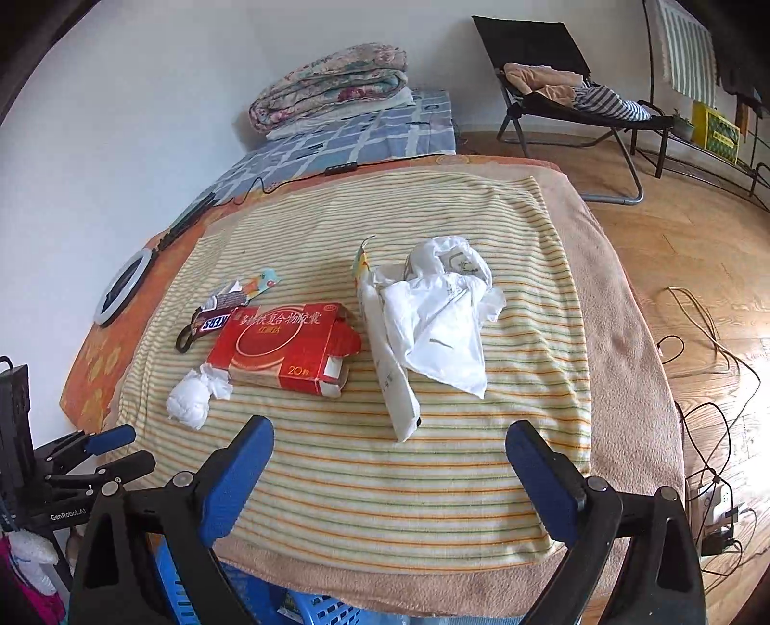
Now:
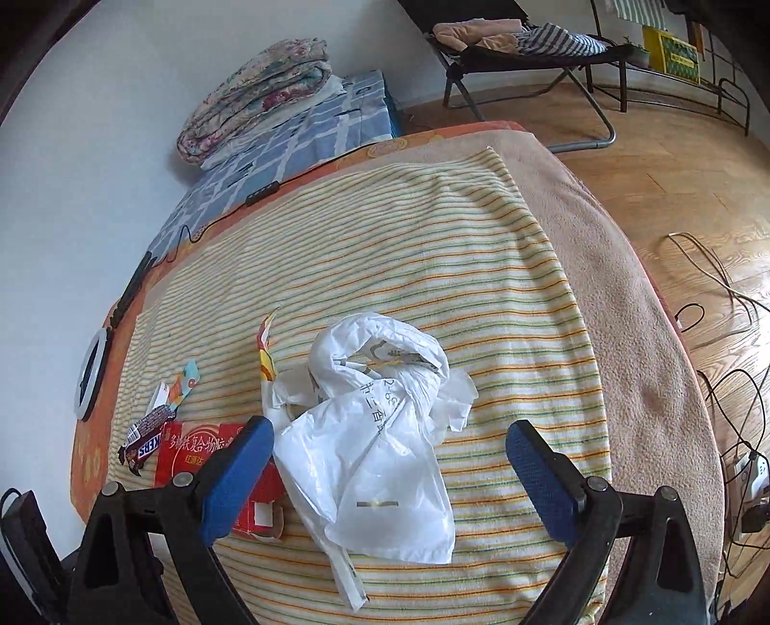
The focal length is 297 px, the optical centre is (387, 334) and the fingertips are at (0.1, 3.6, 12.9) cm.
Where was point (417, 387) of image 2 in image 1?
[474, 286]
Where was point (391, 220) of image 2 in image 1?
[456, 207]
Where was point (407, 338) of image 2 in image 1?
[475, 255]
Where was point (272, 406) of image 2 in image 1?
[372, 283]
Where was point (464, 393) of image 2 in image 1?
[497, 302]
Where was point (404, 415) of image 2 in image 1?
[464, 297]
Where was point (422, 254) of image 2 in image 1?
[476, 230]
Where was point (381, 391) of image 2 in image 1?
[454, 280]
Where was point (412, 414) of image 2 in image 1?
[469, 300]
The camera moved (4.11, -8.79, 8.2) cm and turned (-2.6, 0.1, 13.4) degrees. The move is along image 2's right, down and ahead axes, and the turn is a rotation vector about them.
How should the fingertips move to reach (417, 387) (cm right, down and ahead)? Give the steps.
Same point in image 1: (474, 286)
Lens distortion: small
Without the rotation = (474, 286) rotated by (2.6, -0.1, -13.4) degrees = (459, 253)
Parallax in y = 253 - 387 = -134 px
Pixels from centre = 253 - 334 = -81 px
Depth = (focal length * move down - pixels from centre * move ahead) / parallax = (297 * (-8.79) - (-81) * 8.2) / (-134) = (-2610.63 - (-664.2)) / (-134) = -1946.43 / (-134) = 14.5 cm
Right of the camera = (x - centre x) * depth / focal length = (417 - 387) * 14.5 / 297 = 1.5 cm
Down from the camera = (y - centre y) * depth / focal length = (387 - 334) * 14.5 / 297 = 2.6 cm
Offset = (right, down, depth) - fingertips = (1.5, 2.6, 14.5) - (0.1, 3.6, 12.9) = (1.4, -1.0, 1.6) cm
Between the fingers? no
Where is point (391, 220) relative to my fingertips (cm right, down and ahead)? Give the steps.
Same point in image 1: (456, 207)
Lens distortion: too large to triangulate
Estimated depth ~ 24.8 cm
Right of the camera ~ 0.3 cm
Down from the camera ~ -10.0 cm
Offset = (right, down, depth) - fingertips = (0.3, -10.0, 24.8) - (0.1, 3.6, 12.9) = (0.2, -13.6, 11.9) cm
Between the fingers? no
